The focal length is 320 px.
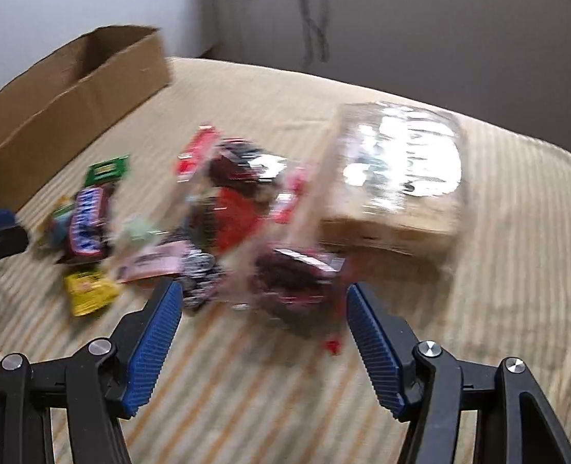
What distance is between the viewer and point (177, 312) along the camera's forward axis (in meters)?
0.110

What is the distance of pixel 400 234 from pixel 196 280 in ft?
0.360

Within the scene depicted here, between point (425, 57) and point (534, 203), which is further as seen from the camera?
point (425, 57)

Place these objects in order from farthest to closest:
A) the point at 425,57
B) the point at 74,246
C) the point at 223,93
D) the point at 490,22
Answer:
the point at 425,57
the point at 490,22
the point at 223,93
the point at 74,246

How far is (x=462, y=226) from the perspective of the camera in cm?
14.9

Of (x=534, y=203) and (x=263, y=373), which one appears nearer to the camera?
(x=263, y=373)

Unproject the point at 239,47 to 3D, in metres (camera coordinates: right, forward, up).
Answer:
(-0.101, 0.636, 0.424)

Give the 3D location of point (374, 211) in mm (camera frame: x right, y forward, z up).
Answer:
(45, 156, 10)

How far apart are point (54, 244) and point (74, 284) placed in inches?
1.89

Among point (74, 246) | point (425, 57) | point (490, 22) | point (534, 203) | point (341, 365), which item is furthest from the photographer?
point (425, 57)

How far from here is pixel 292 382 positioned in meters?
0.142

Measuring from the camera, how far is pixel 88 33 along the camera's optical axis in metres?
0.301

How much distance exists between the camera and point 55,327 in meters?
0.152

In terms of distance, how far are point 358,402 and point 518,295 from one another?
0.381ft

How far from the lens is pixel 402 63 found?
499 millimetres

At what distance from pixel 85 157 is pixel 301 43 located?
510 millimetres

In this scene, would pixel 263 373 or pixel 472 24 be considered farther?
pixel 472 24

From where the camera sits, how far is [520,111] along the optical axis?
44.3cm

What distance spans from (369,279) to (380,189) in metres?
0.049

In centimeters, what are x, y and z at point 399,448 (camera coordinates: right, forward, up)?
(5.5, 11.8, -10.3)

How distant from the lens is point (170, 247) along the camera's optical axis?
174 millimetres

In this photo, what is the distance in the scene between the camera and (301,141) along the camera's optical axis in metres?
0.236

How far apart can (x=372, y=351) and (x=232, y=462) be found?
0.092 metres
